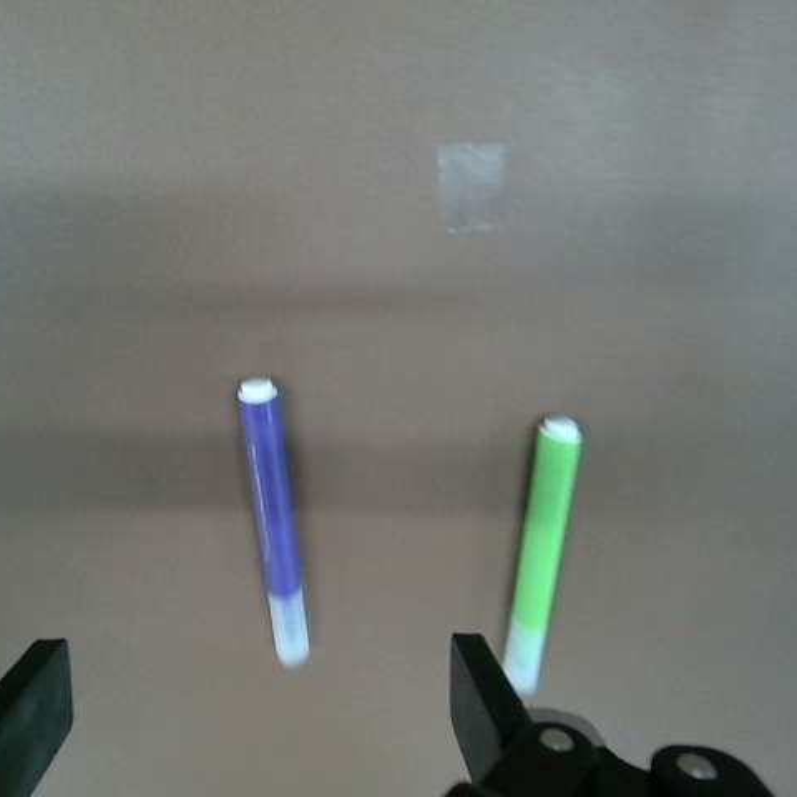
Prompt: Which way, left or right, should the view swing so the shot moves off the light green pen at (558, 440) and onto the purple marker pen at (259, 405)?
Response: left

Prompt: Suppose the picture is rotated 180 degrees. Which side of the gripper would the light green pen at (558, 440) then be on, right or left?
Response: left

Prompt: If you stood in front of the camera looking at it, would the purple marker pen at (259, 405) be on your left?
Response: no

